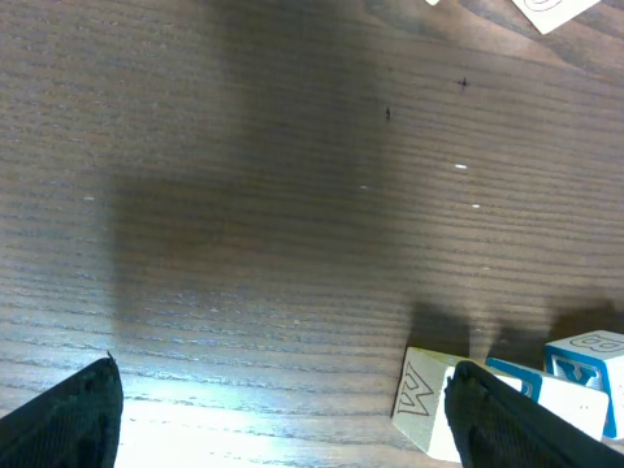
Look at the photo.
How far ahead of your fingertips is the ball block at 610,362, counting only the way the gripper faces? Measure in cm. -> It's 4.9 cm.
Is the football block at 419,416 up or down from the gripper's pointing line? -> It's down.
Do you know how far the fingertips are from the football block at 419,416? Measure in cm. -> roughly 7.9 cm
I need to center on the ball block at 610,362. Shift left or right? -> That's right.
